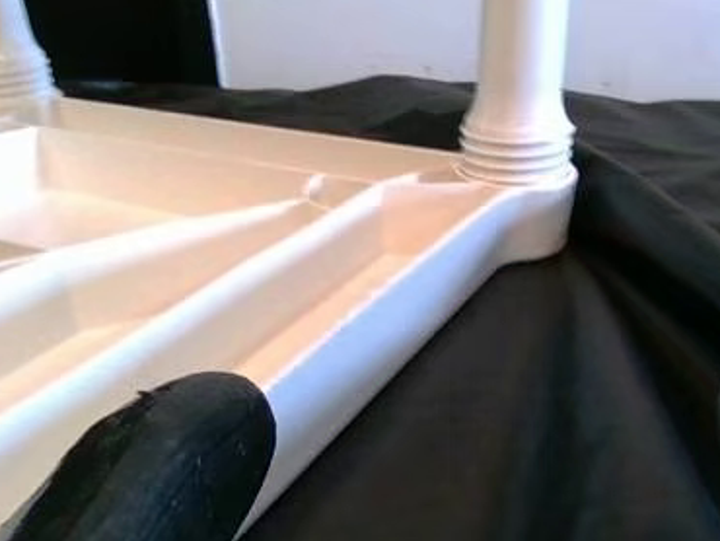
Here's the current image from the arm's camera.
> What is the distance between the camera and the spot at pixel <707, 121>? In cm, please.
The spot at pixel <707, 121> sits about 49.1cm away.
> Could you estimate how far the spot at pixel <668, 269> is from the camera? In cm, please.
26.8cm.
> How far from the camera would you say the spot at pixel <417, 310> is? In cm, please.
Close to 24.7cm.
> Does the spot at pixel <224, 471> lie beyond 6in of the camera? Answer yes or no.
no
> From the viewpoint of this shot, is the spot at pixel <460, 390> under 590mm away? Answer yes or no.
yes
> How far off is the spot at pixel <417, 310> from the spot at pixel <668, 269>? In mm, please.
It's about 95mm.
